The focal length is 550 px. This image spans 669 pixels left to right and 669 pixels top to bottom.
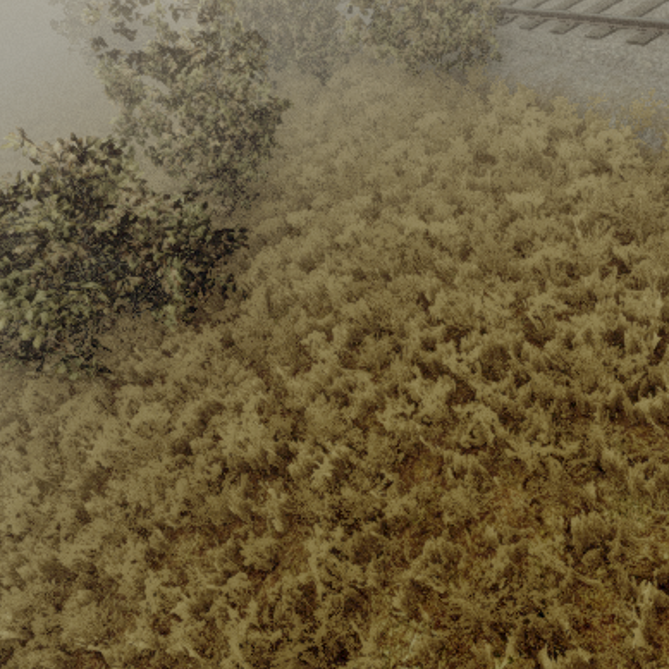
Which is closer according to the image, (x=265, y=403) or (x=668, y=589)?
(x=668, y=589)

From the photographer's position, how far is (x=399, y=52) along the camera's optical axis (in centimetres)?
1059

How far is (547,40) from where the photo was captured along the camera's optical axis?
10496 mm

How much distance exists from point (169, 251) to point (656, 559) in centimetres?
673

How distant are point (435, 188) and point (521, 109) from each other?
2.21m

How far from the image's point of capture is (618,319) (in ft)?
19.1

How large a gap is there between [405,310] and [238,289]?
3.29m

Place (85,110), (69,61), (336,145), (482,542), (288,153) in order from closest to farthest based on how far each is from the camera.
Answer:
(482,542), (336,145), (288,153), (85,110), (69,61)

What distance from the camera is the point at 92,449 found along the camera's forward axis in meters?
8.20

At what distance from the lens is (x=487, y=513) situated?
5320 mm

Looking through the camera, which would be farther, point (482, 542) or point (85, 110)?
point (85, 110)

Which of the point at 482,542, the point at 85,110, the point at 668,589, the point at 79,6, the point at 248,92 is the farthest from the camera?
the point at 79,6

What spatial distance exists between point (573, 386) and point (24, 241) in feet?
25.0

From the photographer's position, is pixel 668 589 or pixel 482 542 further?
pixel 482 542

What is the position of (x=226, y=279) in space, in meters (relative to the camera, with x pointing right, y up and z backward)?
(-1.63, 0.89, -8.62)

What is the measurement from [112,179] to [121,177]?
13.9 inches

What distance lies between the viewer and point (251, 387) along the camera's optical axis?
298 inches

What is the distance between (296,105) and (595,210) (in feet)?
32.4

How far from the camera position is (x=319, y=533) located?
5.29 metres

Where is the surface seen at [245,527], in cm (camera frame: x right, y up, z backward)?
(-94, -205, -637)

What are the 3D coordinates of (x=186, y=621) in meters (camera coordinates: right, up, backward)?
(-1.35, -2.65, -5.65)

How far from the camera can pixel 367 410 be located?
679 centimetres

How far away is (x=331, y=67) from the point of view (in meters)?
14.9
